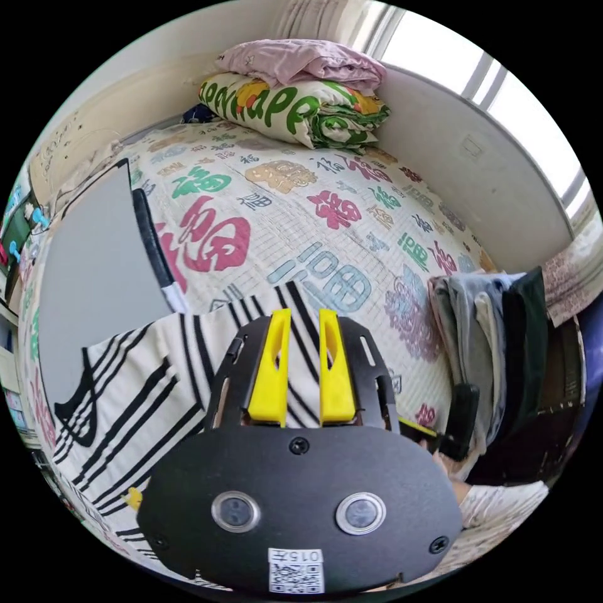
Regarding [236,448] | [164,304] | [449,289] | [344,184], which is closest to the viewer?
[236,448]

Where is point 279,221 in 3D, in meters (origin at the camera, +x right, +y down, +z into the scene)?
(-0.061, -0.199, 0.379)

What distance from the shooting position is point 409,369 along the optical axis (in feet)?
1.003

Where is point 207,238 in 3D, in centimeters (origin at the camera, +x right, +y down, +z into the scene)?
(-20.6, -14.4, 32.1)

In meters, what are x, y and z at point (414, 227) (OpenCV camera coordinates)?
(0.389, -0.283, 0.519)

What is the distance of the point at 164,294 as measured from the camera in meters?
0.249

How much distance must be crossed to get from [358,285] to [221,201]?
0.397 m

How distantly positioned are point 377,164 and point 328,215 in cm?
68.3

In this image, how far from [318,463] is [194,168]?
29.87 inches

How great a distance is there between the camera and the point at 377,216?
1.576 ft

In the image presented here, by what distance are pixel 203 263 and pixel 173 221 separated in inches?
6.89

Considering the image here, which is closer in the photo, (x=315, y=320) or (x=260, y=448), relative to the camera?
(x=260, y=448)

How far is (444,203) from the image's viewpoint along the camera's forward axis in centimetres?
73.6

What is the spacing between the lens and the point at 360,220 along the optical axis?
0.448m

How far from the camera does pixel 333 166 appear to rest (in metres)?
0.575

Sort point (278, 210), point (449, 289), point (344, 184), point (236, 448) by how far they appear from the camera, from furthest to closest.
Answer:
point (344, 184) > point (278, 210) > point (449, 289) > point (236, 448)

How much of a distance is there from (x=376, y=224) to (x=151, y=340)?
59.7 cm

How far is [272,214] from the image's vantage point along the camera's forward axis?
385 mm

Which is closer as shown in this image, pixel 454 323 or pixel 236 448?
pixel 236 448

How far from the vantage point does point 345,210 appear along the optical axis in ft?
1.487

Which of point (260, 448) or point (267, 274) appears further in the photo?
point (267, 274)

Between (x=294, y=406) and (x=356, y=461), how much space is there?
8.91 inches

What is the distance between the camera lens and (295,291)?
316 millimetres
